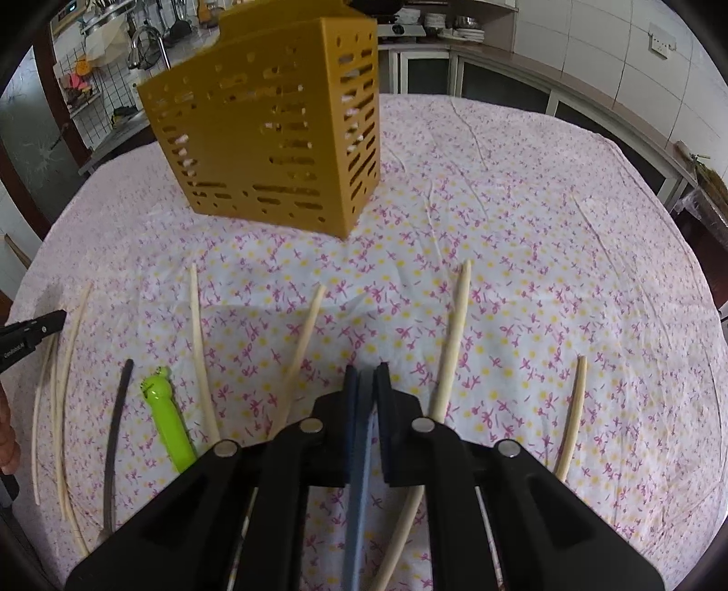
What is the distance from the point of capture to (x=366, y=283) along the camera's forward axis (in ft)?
0.513

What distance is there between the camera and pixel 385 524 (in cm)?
9.1

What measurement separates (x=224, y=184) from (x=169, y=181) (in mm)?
153

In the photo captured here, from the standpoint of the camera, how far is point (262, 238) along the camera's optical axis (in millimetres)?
180

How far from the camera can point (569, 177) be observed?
20.9 cm

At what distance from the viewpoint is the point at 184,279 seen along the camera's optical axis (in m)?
0.166

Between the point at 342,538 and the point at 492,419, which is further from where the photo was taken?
the point at 492,419

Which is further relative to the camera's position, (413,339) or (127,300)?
(127,300)

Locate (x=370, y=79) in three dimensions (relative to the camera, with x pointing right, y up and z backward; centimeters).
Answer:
(0.4, 13.2, -13.1)

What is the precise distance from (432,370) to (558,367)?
71 mm

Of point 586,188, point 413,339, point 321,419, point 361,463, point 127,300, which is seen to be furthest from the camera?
point 586,188

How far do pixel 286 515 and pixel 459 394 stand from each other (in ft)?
0.325

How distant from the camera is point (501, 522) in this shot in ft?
0.146

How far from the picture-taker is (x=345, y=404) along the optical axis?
0.281 ft

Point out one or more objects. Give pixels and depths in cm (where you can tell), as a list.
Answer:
- dark curved handle (114, 431)
- green-handled utensil (168, 418): 10.9 cm
- yellow slotted utensil holder (272, 150): 13.4 cm
- flat blue-grey utensil handle (359, 477): 10.3 cm

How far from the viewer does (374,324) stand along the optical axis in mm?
143

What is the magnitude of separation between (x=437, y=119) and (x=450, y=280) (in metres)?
0.234

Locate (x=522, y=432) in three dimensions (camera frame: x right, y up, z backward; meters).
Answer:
(0.074, -0.063, -0.106)
